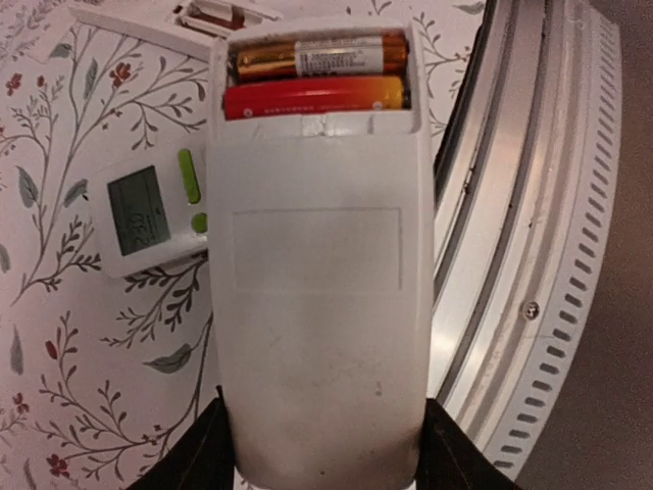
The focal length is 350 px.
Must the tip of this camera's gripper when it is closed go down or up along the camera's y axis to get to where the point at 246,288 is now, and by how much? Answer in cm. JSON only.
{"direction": "up", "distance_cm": 4.1}

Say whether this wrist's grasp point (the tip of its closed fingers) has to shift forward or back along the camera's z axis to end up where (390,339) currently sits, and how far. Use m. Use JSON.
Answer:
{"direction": "back", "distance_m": 0.019}

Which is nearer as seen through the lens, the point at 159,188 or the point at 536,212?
the point at 159,188

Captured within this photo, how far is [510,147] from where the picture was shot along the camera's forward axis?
0.589 ft

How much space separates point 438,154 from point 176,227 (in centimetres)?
13.7

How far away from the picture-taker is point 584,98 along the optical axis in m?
0.187

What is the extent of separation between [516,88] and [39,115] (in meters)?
0.301

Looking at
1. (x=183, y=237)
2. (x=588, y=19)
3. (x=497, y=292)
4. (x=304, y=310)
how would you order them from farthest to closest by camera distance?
1. (x=588, y=19)
2. (x=497, y=292)
3. (x=183, y=237)
4. (x=304, y=310)

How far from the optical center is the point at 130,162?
14.7cm

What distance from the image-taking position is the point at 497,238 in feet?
0.573

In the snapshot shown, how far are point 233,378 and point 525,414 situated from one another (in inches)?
7.18

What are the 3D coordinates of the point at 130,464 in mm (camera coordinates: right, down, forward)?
(-111, 128, 149)

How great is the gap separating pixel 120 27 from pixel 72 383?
0.208 metres

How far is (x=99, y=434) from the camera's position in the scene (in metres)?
0.149

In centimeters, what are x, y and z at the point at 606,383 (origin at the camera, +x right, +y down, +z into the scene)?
(19.8, 10.0, 17.4)

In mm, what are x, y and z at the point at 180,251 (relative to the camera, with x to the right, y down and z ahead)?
(-64, 5, 146)

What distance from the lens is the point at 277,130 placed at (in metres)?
0.075

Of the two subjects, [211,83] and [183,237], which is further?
[183,237]

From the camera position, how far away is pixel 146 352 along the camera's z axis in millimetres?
156

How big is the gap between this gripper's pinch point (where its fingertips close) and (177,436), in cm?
11.1

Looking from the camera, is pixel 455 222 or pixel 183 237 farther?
pixel 455 222

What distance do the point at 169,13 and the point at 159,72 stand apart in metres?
0.034

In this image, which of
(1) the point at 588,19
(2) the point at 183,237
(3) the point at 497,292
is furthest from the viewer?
(1) the point at 588,19

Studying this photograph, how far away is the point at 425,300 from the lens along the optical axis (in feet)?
0.243

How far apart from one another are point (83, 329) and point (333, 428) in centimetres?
15.2

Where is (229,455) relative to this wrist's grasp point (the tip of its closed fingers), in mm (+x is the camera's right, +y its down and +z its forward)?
(-27, 10, -9)

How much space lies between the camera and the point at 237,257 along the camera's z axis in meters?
0.077
